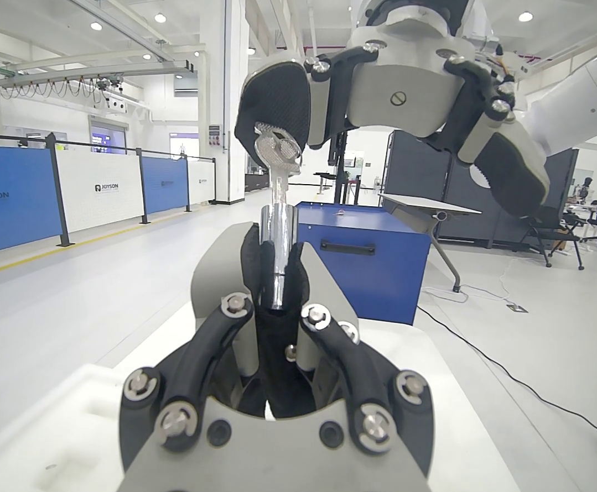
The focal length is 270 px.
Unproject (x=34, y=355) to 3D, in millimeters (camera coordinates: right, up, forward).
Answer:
(-1356, -563, 1181)

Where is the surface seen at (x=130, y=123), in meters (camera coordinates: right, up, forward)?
(-4.002, 2.956, 5.933)

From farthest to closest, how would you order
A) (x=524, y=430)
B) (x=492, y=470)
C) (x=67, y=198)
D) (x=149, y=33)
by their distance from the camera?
(x=149, y=33)
(x=67, y=198)
(x=524, y=430)
(x=492, y=470)

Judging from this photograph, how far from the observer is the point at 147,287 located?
2.023 m

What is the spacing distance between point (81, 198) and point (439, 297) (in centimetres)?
411.5

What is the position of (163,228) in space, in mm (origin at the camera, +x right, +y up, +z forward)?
(-2076, 269, 3917)

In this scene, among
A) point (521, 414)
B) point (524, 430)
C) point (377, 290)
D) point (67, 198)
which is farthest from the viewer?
point (67, 198)

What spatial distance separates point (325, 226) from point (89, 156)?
375.8 cm

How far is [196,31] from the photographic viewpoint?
5.259 m

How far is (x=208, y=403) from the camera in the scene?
0.063m

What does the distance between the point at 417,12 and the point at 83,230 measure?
4.349 metres

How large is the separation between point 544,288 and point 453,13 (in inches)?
138.29

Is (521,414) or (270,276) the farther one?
(521,414)

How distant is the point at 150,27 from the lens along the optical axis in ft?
15.477

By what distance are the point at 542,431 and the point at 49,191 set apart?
4337mm

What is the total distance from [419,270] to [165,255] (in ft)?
8.918

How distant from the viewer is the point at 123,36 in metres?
4.838

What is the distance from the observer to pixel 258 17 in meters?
5.676

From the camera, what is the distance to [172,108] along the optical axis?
604.9cm

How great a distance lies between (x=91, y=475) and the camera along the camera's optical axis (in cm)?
23.3

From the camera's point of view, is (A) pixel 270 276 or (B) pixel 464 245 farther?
(B) pixel 464 245

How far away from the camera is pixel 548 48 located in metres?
5.571
